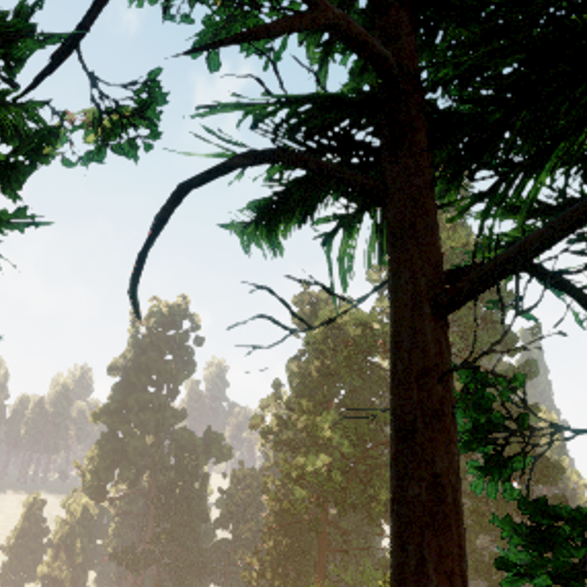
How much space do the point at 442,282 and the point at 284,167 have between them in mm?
2416

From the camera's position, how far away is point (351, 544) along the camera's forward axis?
62.9 meters

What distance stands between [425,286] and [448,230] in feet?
187

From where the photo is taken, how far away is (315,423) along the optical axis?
59479 millimetres

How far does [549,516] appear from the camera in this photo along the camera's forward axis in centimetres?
653

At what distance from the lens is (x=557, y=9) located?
607 centimetres

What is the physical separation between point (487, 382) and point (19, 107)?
524 cm

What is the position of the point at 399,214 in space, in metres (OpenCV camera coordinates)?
(1.00, -0.77, 6.15)

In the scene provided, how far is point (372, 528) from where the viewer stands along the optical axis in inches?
2584

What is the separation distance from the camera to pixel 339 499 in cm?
5788

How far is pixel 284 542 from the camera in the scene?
2527 inches

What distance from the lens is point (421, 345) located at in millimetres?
5663

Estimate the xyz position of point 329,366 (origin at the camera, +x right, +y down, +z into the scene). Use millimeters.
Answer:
(3324, 6386, 61422)

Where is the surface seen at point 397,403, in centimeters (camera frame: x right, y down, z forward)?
(87, 89, 560)

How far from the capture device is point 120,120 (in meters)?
7.14
